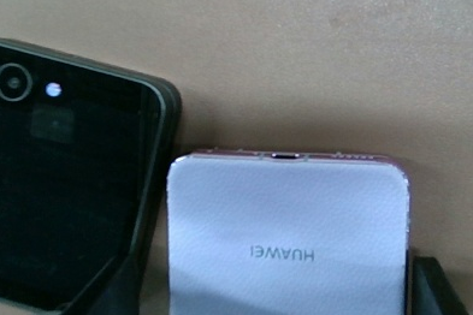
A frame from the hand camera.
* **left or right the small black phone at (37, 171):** Left
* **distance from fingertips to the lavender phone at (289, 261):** 29 millimetres
